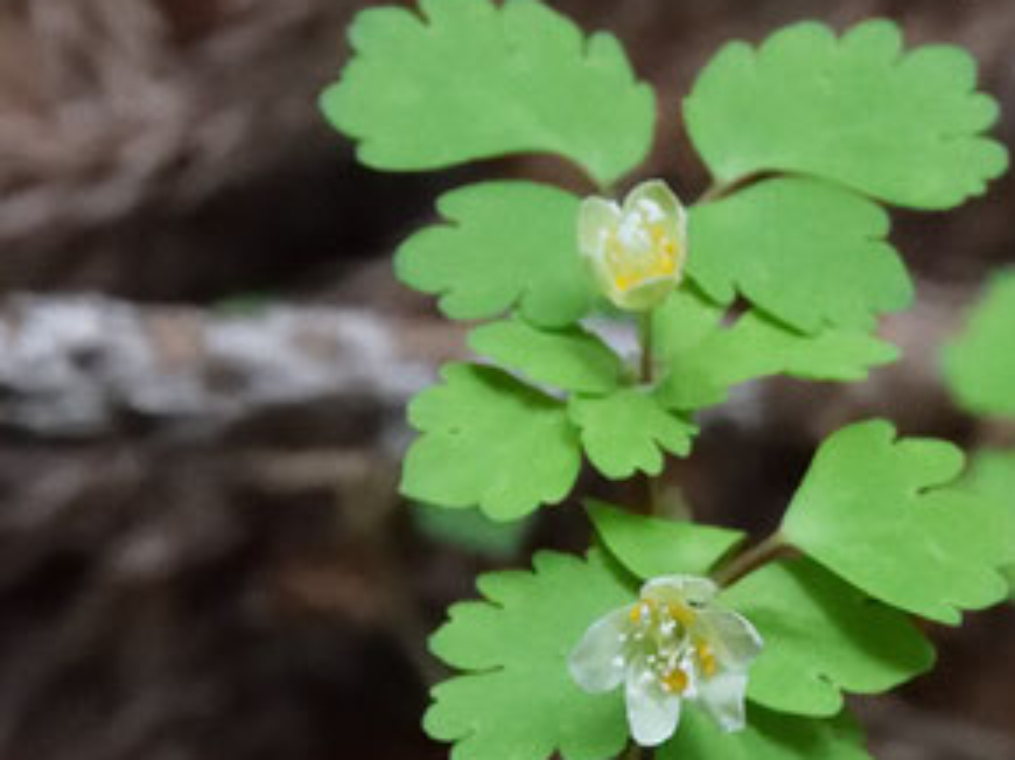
### Could you estimate how far the leaf cluster at (638,411) is from the camera?
14.4 centimetres

### How far from the camera would you say the green leaf at (488,85) is?
15.2 centimetres

### From the camera's point of view, which is nearer: point (880,544) or point (260,572)?
point (880,544)

### How much distance separates the camera from the small white flower at (670,656)?
14.2 centimetres

### How far away does point (897,159) sit from the point where this was shot?
15.0 centimetres

